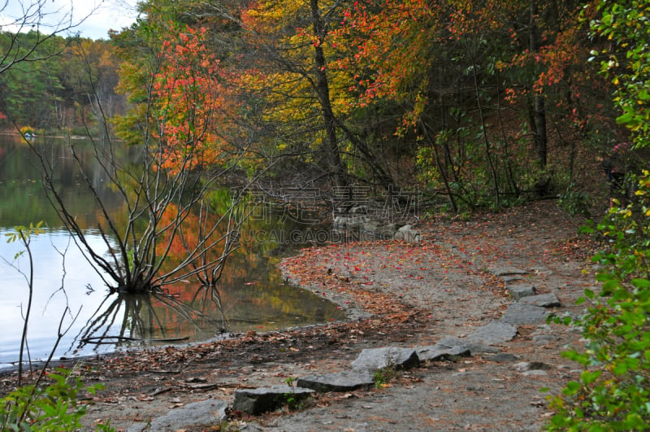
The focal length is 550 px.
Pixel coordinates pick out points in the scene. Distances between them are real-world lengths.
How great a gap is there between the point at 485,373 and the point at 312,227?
13.1m

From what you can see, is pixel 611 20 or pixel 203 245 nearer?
pixel 611 20

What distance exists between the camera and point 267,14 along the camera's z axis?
1616 centimetres

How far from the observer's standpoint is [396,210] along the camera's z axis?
1620 centimetres

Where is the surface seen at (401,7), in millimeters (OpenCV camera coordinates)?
(1791, -4851, 12898)

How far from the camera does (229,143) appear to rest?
645 inches

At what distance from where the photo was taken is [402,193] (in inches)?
636

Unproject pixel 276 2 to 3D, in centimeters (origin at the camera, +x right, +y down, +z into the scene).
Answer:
(-141, -619, 1609)

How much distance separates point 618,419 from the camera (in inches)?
102

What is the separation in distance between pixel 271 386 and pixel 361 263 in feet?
23.8

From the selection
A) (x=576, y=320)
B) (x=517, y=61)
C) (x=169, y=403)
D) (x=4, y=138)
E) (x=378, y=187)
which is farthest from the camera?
(x=4, y=138)

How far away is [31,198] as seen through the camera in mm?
20766

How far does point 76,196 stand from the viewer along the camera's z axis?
22.7 metres

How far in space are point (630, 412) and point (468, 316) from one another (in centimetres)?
538

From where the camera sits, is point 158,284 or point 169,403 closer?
point 169,403

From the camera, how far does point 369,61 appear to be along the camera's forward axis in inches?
572

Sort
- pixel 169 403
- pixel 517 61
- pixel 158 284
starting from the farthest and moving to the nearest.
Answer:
pixel 517 61 → pixel 158 284 → pixel 169 403

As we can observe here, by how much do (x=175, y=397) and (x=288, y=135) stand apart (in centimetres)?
1202

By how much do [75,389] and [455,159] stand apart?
14666 millimetres

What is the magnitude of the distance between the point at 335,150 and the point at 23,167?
27.5 metres

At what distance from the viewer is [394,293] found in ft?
29.8

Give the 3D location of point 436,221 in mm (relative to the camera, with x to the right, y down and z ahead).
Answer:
(2952, 150, 14617)

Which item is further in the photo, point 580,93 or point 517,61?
point 517,61
